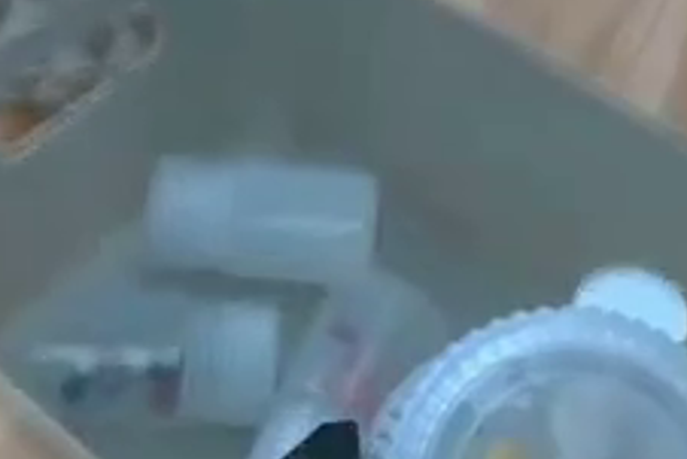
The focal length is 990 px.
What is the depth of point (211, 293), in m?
0.290
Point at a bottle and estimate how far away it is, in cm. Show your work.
Pixel: (247, 217)
Edges: (255, 278), (265, 160)
Size in the image = sqrt((265 - 255)^2 + (278 - 160)^2) = 118 px
Actual size: about 3.3 cm
Depth = focal length * actual size / size in the image = 990 * 3.3 / 118 = 27.7 cm
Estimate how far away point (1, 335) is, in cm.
26.1
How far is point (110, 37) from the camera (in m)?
0.252
